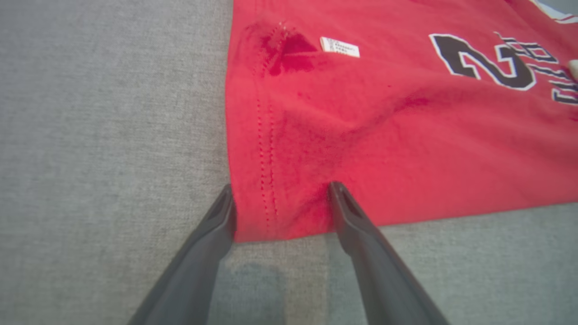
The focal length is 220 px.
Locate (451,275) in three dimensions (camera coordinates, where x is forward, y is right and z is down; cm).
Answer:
(10.2, 7.8, 5.0)

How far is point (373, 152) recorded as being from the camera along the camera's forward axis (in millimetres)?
112

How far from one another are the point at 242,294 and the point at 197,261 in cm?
3.0

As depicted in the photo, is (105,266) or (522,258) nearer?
(105,266)

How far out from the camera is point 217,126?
103 millimetres

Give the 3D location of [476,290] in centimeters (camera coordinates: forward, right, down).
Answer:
(10.2, 9.1, 5.8)

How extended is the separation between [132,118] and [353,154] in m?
0.105

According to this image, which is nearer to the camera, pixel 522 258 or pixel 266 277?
pixel 266 277

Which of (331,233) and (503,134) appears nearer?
(331,233)

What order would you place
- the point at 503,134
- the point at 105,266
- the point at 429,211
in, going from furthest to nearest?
the point at 503,134 → the point at 429,211 → the point at 105,266

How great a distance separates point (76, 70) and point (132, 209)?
7.7cm

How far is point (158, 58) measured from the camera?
111mm

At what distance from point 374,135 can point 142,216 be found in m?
0.112

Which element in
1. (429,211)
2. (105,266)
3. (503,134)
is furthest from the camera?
(503,134)

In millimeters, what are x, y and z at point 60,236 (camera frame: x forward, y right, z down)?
(80, -87, 25)

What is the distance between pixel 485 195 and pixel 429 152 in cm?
3.9

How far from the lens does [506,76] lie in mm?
152

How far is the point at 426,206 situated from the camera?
10.8cm

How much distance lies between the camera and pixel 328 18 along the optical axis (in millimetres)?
139

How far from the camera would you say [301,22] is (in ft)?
0.422

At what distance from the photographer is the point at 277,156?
95 mm

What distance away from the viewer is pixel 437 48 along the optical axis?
0.148 meters

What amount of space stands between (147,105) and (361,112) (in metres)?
0.103
